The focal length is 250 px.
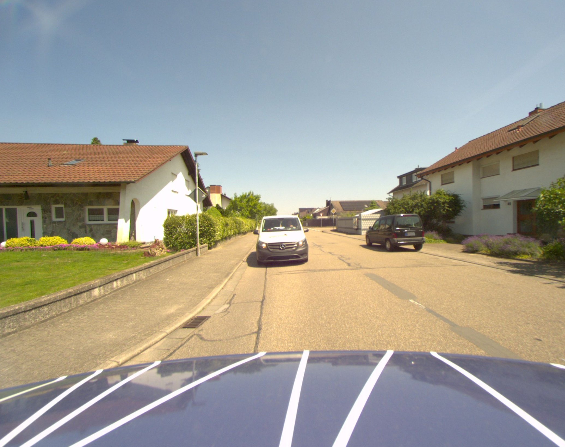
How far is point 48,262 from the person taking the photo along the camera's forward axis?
10.4 metres

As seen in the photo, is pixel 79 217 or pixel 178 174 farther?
pixel 178 174

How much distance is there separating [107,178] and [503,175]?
2231cm

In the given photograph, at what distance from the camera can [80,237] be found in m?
15.0

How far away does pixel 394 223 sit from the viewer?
11129 mm

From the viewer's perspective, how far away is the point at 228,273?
27.6 feet

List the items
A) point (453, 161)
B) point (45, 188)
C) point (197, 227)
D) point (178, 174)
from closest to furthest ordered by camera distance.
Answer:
point (197, 227) → point (45, 188) → point (453, 161) → point (178, 174)

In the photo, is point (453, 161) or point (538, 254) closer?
point (538, 254)

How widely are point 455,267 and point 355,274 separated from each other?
3.82 m

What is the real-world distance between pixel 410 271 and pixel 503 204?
11.7m

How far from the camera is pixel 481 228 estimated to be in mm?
15595

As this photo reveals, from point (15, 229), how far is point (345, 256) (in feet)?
58.5

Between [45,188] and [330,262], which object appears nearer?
[330,262]

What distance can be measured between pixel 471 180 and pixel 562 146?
508cm

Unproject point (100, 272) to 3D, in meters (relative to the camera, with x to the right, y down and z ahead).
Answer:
(-6.16, 1.70, 9.19)

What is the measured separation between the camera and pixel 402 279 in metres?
6.65

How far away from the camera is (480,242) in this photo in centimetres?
955

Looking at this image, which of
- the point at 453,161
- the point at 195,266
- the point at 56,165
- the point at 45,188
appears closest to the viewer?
the point at 195,266

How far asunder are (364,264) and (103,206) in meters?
14.5

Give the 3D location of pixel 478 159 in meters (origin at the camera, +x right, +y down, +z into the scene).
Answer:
(12.29, -3.97, 14.32)

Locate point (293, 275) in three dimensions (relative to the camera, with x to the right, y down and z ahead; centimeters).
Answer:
(42, 165, 786)

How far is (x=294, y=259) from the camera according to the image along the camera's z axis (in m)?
8.51

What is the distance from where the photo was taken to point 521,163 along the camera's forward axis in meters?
12.9
